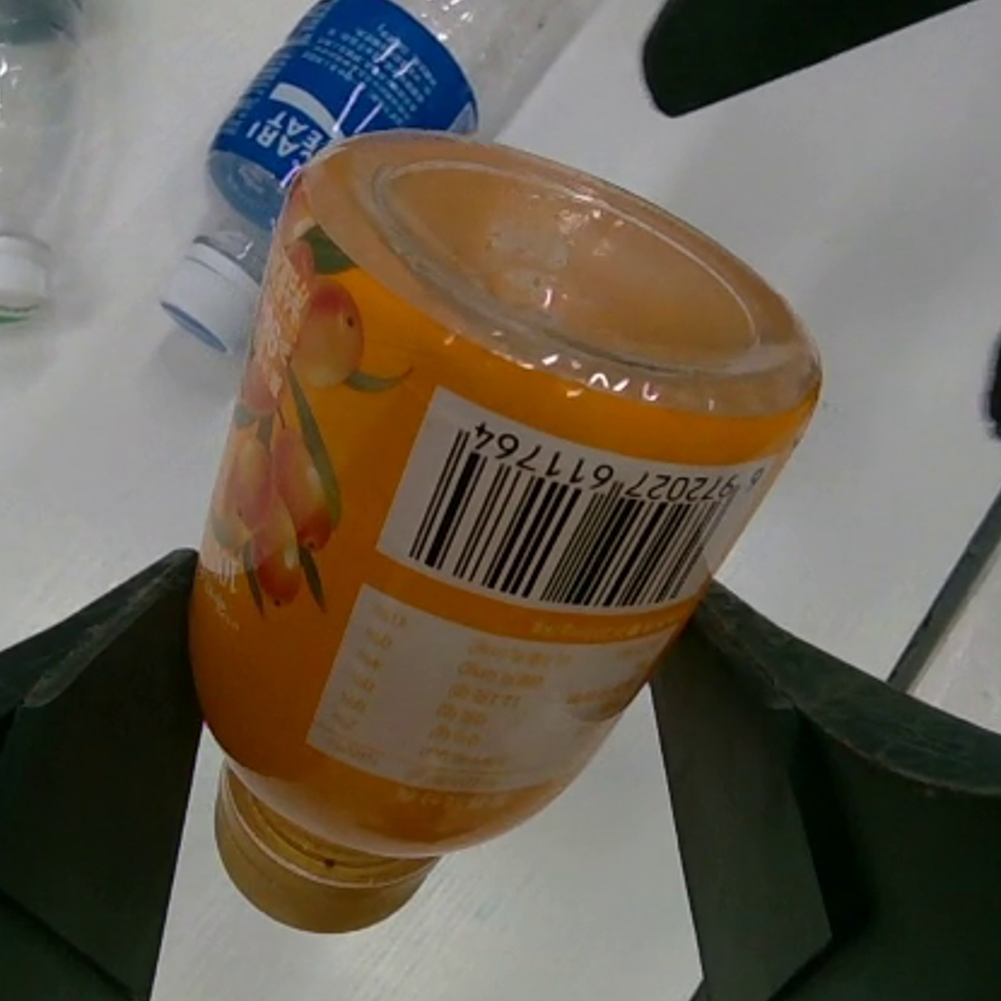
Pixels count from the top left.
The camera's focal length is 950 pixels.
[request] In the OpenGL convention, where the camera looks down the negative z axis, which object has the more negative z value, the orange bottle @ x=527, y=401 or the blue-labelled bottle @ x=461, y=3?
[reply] the blue-labelled bottle
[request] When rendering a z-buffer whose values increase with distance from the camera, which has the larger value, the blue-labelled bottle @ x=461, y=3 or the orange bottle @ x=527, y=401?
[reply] the blue-labelled bottle
